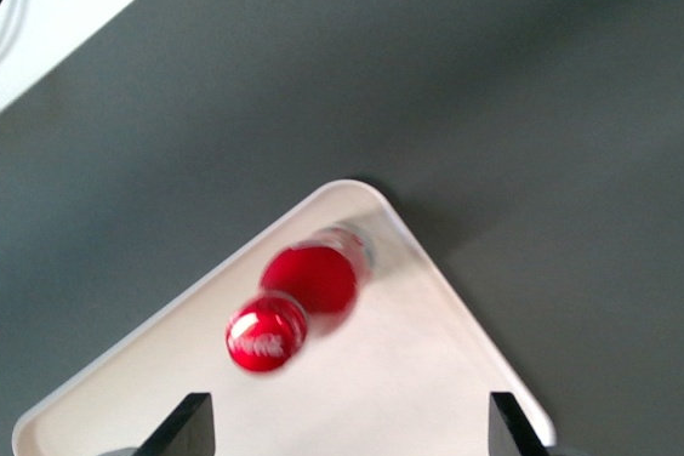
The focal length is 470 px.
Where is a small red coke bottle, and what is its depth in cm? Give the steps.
Location: (312, 281)
Edges: (266, 265), (330, 329)
Span in pixels = √((330 - 266)² + (329 - 265)²) = 91 px
Actual span ≈ 4.7 cm
Depth = focal length × actual span / span in pixels = 470 × 4.7 / 91 = 24.3 cm
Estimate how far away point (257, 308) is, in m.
0.20
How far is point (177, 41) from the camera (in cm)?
34.0
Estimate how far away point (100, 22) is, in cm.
34.2
